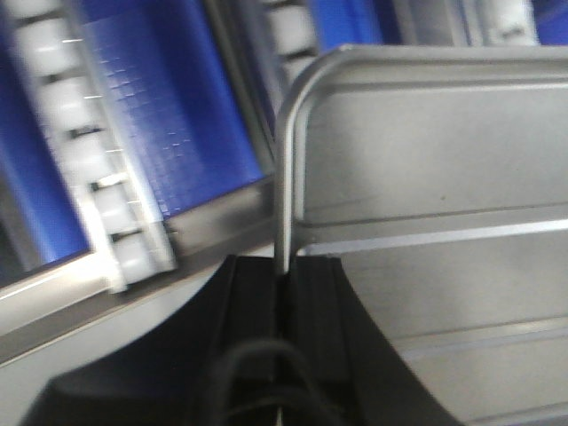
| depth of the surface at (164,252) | 0.280 m |
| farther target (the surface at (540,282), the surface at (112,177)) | the surface at (112,177) |
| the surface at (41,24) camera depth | 0.257 m |
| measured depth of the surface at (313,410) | 0.069 m |
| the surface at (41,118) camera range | 0.262 m |
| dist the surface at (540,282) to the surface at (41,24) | 0.282 m |
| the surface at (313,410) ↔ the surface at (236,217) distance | 0.233 m |
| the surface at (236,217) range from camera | 0.299 m |
